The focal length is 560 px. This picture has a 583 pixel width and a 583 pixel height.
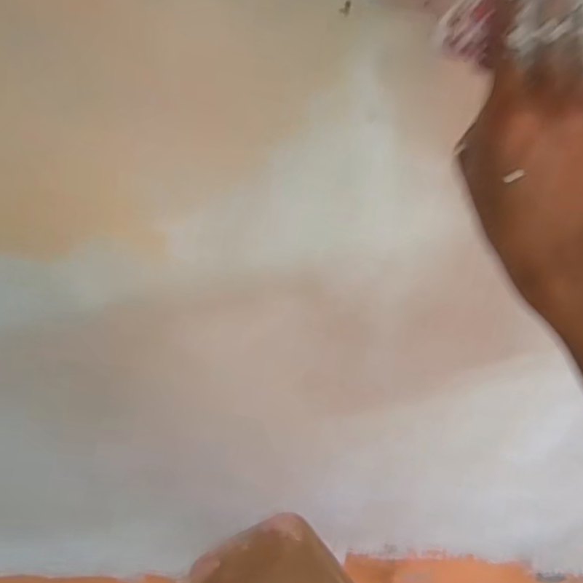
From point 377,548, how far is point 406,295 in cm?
73.2

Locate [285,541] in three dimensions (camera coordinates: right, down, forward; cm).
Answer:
(-0.4, 22.1, 46.8)

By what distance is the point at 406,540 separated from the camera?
1.02 meters

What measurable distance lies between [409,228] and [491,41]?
0.19 metres

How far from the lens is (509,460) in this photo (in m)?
0.87

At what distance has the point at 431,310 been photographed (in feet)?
1.70

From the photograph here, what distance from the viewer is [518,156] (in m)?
0.26

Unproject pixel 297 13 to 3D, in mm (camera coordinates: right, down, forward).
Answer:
(8, -162, 377)

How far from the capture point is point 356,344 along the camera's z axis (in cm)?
58.5

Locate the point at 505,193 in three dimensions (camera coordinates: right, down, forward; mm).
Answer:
(105, -45, 273)

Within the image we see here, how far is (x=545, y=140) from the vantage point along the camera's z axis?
0.25m

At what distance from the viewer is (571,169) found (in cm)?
26.0

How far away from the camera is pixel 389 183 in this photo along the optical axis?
442 millimetres

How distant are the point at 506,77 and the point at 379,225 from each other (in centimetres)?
20.8

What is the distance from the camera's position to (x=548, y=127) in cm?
25.1
